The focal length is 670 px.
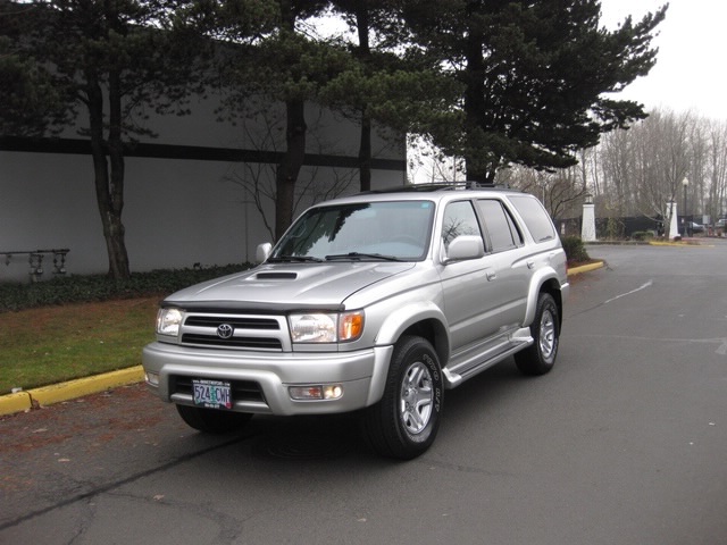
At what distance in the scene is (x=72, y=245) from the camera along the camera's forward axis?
14445 mm

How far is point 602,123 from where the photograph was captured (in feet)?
68.1

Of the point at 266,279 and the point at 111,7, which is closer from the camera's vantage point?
the point at 266,279

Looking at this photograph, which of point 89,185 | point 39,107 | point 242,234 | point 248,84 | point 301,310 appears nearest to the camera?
point 301,310

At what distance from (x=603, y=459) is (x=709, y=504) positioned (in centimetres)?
84

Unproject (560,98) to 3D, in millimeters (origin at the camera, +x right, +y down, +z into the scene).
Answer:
(5383, -4762, 18172)

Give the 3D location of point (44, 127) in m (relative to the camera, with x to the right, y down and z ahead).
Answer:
(-5.93, -2.70, 12.38)

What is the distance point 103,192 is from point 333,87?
5362mm

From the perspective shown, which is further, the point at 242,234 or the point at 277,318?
the point at 242,234

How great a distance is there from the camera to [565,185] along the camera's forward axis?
98.9 ft

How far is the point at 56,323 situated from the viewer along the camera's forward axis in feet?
33.4

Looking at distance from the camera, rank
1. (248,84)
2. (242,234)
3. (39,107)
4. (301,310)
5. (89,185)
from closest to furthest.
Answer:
1. (301,310)
2. (39,107)
3. (248,84)
4. (89,185)
5. (242,234)

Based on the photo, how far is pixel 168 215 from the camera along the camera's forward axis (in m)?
16.0

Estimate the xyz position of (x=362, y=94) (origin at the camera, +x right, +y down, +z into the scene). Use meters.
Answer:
(-0.01, -3.04, 11.36)

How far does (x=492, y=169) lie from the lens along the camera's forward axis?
687 inches

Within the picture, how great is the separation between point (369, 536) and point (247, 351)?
57.4 inches

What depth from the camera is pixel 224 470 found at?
15.6 feet

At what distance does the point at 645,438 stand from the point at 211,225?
13373 mm

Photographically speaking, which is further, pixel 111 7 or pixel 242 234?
pixel 242 234

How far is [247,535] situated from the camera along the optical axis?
3736 mm

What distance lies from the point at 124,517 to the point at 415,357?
2154 millimetres

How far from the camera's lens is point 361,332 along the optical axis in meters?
4.34

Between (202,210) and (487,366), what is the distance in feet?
39.7
